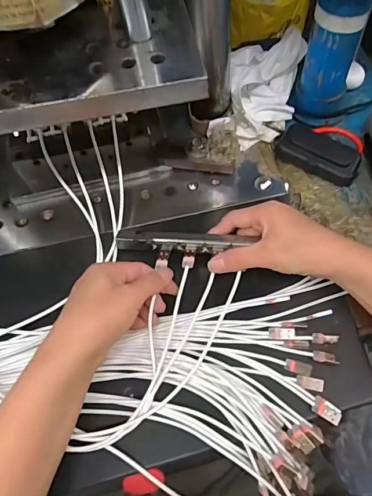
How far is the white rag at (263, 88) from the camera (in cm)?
53.1
